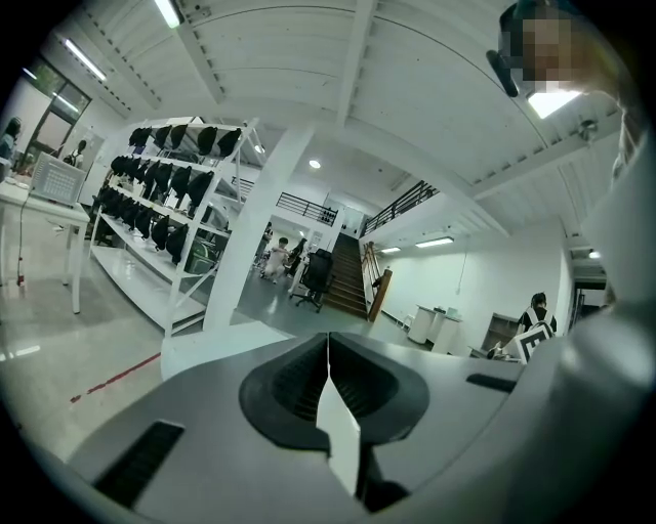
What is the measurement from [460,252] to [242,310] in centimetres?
426.5

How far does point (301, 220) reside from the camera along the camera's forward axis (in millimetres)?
6267

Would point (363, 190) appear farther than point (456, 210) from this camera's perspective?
Yes

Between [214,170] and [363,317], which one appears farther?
[363,317]

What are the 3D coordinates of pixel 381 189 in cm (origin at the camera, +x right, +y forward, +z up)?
(268.2, 699.6, 341.8)

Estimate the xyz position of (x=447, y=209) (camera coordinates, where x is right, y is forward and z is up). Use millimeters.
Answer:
(2087, 2231, 873)

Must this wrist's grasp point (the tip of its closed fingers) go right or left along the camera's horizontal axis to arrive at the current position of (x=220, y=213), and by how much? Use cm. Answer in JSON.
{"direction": "left", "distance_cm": 93.3}

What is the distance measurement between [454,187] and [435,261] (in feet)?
8.195

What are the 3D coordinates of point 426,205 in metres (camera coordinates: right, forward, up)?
(2.010, 2.721, 1.096)

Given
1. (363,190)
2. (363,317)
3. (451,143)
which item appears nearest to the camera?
(451,143)

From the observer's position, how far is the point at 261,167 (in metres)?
1.498

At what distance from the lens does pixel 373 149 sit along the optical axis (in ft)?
5.407

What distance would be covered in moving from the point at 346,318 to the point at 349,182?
6378mm

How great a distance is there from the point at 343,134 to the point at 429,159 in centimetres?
113.2

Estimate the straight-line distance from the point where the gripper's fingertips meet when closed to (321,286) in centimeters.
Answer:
290.6

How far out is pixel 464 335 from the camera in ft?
6.824

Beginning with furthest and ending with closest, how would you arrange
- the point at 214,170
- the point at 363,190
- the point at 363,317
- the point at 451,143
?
the point at 363,190
the point at 363,317
the point at 451,143
the point at 214,170

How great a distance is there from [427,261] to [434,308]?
4.682 feet

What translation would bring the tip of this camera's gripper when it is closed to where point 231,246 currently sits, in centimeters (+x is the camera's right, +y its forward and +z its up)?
(-90.7, 121.5, 17.9)

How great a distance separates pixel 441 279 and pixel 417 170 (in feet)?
8.950

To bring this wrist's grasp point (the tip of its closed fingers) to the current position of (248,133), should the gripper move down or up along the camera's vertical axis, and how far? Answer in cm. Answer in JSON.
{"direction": "up", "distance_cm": 105.5}

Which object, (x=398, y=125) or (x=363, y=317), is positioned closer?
(x=398, y=125)

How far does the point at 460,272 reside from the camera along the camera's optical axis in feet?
8.879

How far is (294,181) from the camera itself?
23.284 feet

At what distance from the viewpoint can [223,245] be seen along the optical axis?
7.676ft

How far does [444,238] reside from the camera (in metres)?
2.801

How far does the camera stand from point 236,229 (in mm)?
1331
